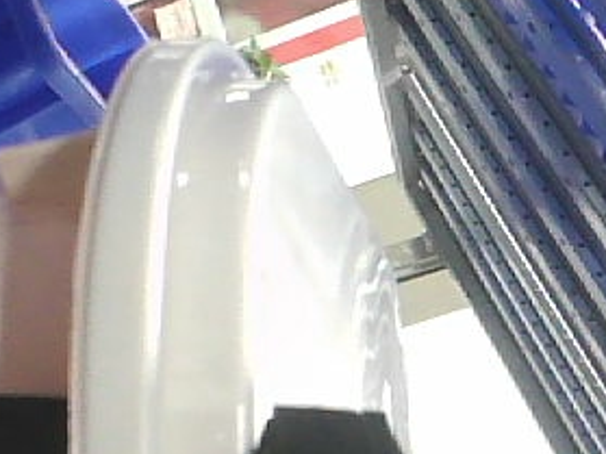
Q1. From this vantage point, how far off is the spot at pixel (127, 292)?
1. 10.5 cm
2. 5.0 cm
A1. 1. 10.5 cm

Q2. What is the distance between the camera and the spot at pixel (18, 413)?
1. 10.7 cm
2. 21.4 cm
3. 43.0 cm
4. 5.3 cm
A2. 1. 10.7 cm

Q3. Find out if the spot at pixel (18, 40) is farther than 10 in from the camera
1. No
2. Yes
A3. 2. Yes

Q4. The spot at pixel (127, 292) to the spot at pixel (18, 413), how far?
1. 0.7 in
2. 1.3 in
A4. 1. 0.7 in

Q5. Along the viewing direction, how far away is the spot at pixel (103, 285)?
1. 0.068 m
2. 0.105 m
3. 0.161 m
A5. 2. 0.105 m

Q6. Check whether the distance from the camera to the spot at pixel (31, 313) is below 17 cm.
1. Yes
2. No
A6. 1. Yes

